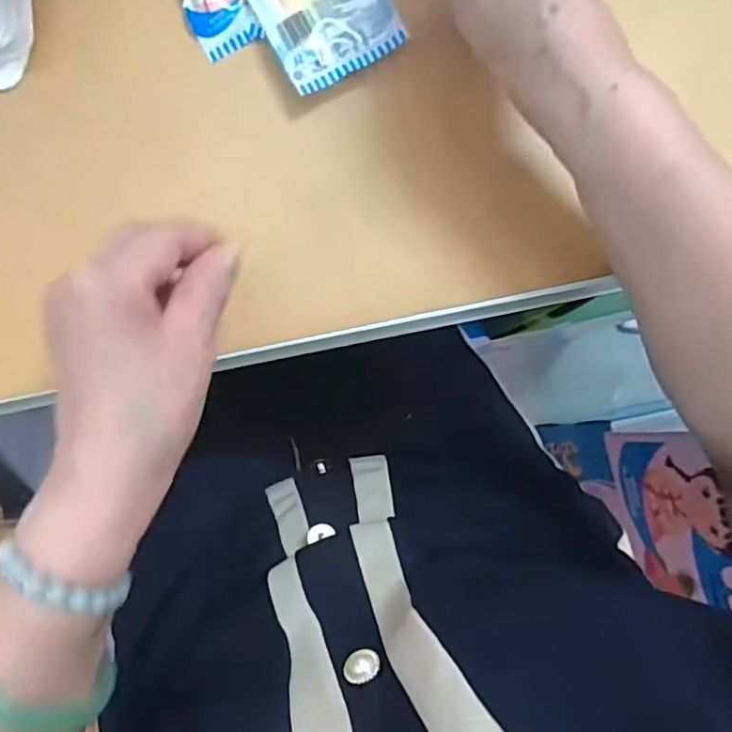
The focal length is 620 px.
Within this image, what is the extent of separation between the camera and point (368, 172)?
0.372 metres

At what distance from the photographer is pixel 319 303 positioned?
1.221 ft

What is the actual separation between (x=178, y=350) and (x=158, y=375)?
0.013 m

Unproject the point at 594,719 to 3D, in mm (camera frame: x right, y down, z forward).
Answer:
(76, 119, 207)

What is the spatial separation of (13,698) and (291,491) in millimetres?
228

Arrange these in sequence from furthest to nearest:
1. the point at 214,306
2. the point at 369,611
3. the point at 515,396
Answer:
the point at 515,396, the point at 369,611, the point at 214,306

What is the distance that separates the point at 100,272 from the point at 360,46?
8.26 inches

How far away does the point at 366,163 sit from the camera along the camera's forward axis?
0.372 meters

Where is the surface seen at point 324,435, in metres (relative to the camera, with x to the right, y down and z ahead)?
(-0.033, 0.054, 0.472)

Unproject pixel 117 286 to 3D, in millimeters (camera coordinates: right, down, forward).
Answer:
(-95, -30, 233)

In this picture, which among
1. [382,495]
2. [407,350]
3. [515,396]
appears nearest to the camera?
[382,495]

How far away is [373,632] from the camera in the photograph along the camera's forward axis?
28.9 centimetres

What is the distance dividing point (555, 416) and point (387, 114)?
2.539ft

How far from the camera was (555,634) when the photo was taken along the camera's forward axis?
0.243 m

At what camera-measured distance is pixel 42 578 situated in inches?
8.88

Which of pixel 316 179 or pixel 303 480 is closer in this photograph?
pixel 316 179

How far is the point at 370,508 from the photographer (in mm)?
402

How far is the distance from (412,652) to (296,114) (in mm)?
289

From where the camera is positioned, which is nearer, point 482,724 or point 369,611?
point 482,724

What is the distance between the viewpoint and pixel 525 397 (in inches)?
42.38

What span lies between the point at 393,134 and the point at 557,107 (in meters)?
0.100

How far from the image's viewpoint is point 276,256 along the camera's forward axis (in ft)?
1.208

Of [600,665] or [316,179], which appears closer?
[600,665]
